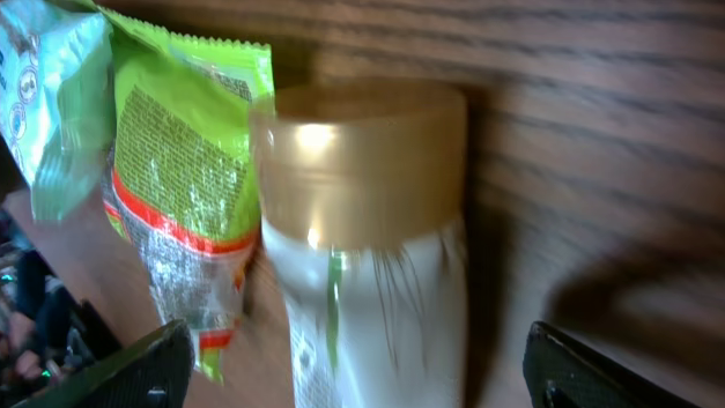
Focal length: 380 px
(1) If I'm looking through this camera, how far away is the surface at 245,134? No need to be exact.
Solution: 12 centimetres
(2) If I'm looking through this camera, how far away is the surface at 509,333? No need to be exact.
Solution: 11 centimetres
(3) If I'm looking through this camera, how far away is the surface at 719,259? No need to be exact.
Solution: 7 centimetres
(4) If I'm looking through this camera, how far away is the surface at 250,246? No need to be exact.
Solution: 16 centimetres
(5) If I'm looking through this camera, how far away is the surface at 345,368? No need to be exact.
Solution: 10 centimetres
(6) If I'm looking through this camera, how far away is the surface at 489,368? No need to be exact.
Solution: 12 centimetres
